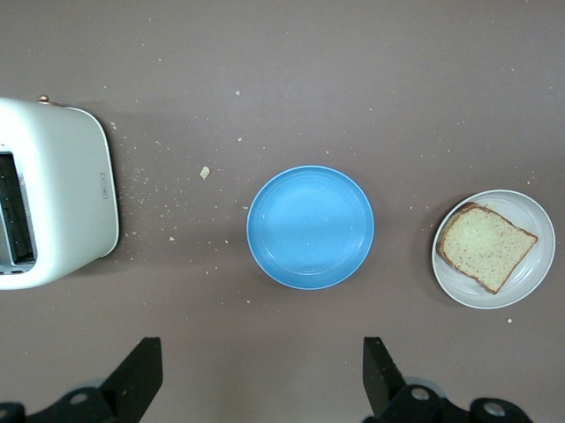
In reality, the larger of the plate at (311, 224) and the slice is the plate.
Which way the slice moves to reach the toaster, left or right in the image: left.
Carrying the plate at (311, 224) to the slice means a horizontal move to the right in the frame.
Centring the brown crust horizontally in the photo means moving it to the left.
